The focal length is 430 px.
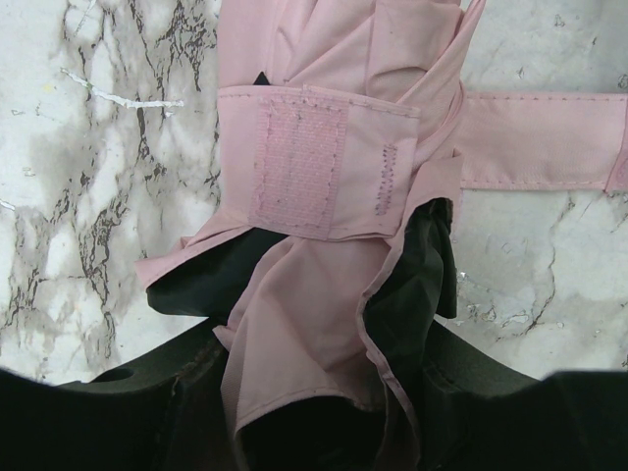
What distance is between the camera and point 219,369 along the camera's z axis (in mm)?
90

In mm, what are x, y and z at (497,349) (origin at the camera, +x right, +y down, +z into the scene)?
(68, 42, 151)

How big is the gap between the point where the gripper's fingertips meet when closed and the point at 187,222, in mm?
56

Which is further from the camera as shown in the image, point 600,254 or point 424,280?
point 600,254

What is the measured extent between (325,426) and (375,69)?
7.5cm

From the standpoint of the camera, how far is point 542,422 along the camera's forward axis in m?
0.039

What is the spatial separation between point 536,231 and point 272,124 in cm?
9.9

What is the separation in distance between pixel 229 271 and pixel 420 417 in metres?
0.052

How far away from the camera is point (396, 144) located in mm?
86

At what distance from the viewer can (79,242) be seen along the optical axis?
0.166m

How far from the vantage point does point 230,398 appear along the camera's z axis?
0.091m

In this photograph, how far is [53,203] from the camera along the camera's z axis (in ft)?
0.536

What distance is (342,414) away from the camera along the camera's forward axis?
0.294 ft

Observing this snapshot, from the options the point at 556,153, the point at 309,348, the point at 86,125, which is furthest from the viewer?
the point at 86,125

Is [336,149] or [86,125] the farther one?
[86,125]

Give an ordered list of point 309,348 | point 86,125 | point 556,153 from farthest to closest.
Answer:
1. point 86,125
2. point 556,153
3. point 309,348

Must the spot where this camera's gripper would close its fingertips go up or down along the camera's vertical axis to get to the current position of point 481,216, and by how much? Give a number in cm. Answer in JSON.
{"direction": "up", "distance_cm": 2.7}

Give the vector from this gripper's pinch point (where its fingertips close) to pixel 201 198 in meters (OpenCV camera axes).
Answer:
(-0.043, -0.033, 0.004)

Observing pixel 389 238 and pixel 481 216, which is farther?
pixel 481 216

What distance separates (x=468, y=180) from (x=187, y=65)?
0.324ft

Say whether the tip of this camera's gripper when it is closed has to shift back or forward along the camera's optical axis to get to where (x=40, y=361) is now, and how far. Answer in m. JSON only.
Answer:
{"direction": "forward", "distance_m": 0.036}

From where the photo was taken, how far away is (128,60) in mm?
144

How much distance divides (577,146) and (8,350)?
0.753 ft

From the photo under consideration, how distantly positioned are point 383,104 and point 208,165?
0.083 m

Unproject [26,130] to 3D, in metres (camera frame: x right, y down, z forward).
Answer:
(-0.101, -0.037, 0.157)

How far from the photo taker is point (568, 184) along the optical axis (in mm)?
131

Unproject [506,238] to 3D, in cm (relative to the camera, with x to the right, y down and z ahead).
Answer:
(6.6, 0.1, 14.0)
